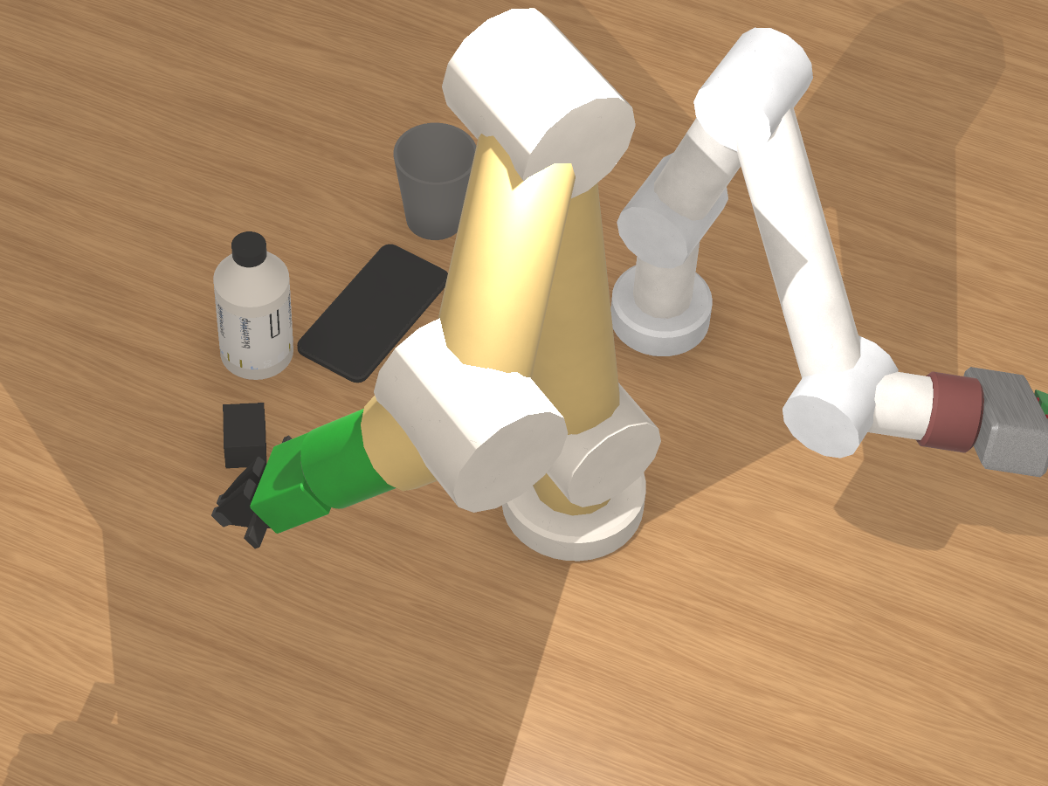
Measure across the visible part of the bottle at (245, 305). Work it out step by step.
Physical size ~ 6.5 cm
Edge pixels: (216, 308), (290, 302)
Size in the image = sqrt((290 - 216)**2 + (308 - 302)**2) = 74 px
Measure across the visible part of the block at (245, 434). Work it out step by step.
Physical size ~ 3.6 cm
Edge pixels: (224, 436), (265, 434)
Size in the image = sqrt((265 - 224)**2 + (436 - 434)**2) = 41 px
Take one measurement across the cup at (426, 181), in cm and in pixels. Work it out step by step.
Physical size ~ 10.6 cm
Edge pixels: (415, 234), (440, 123)
Size in the image = sqrt((440 - 415)**2 + (234 - 123)**2) = 114 px
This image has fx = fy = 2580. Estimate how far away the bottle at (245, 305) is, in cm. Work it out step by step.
Distance = focal length * physical size / size in the image = 2580 * 6.5 / 74 = 226.6 cm
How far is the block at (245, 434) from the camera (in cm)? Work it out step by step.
Distance = focal length * physical size / size in the image = 2580 * 3.6 / 41 = 226.5 cm
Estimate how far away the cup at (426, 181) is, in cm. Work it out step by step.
Distance = focal length * physical size / size in the image = 2580 * 10.6 / 114 = 239.9 cm
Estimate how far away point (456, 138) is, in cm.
239.8
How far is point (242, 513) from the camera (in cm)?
189.9
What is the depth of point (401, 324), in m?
2.352
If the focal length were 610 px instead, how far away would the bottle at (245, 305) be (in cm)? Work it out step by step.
Distance = focal length * physical size / size in the image = 610 * 6.5 / 74 = 53.6 cm
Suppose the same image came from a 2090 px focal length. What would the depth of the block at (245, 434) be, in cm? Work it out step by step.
Distance = focal length * physical size / size in the image = 2090 * 3.6 / 41 = 183.5 cm
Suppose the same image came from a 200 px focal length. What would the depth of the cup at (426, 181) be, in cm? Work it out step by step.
Distance = focal length * physical size / size in the image = 200 * 10.6 / 114 = 18.6 cm
